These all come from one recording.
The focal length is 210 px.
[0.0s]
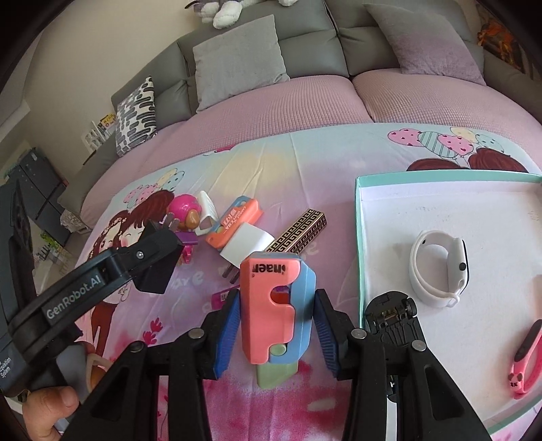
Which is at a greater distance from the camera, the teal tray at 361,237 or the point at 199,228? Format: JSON {"estimate": "point at 199,228"}
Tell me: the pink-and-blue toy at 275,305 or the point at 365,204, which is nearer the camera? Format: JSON {"estimate": "pink-and-blue toy at 275,305"}
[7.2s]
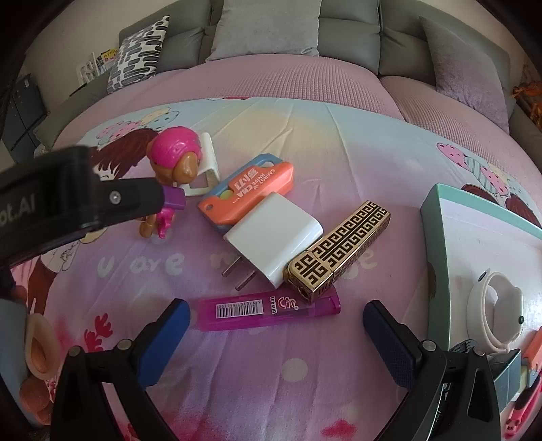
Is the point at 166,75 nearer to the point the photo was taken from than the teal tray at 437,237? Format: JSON {"estimate": false}
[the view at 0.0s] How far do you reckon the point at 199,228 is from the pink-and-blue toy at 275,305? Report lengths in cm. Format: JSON {"estimate_cm": 16.9}
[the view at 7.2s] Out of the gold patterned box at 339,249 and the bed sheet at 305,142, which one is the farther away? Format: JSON {"estimate": "bed sheet"}
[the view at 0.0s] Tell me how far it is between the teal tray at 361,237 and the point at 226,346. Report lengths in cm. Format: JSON {"estimate_cm": 12.2}
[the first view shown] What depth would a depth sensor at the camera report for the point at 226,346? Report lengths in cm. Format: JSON {"estimate_cm": 8.0}
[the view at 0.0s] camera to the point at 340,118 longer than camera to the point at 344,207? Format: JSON {"estimate": true}
